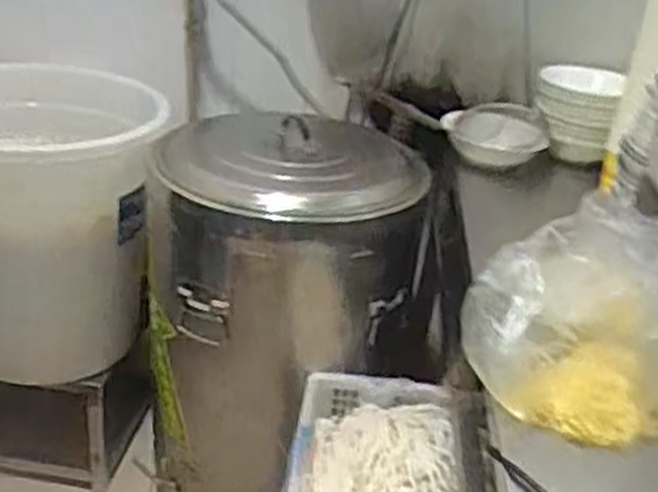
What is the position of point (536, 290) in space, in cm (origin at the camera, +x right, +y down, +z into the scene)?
(19.7, 4.2, 77.2)

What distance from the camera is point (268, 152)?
4.318 feet

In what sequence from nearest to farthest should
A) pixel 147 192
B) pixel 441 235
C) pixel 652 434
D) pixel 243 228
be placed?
pixel 652 434, pixel 243 228, pixel 147 192, pixel 441 235

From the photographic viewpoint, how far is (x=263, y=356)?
1.381 m

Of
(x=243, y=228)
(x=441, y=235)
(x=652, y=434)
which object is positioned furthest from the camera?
(x=441, y=235)

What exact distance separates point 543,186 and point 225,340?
63.7 centimetres

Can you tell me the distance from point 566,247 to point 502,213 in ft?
2.241

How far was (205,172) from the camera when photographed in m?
1.364

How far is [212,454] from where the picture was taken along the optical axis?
1535 mm

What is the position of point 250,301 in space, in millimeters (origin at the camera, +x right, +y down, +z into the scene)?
(-125, 88, 1298)

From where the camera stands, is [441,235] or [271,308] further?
[441,235]

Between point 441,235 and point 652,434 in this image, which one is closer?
point 652,434

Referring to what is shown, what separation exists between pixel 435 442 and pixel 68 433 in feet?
3.129

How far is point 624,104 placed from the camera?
1.338m

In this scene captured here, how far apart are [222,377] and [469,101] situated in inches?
27.11

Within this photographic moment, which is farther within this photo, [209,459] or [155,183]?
[209,459]

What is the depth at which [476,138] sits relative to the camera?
1.442m

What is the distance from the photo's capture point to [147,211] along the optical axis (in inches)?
56.85

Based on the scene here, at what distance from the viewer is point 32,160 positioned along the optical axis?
133.9cm

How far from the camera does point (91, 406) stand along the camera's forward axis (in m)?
1.727

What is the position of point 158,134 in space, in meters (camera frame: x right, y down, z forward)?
(-0.280, -0.183, 1.363)

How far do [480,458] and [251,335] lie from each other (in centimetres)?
43.7

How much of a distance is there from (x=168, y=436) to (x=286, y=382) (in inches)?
11.88
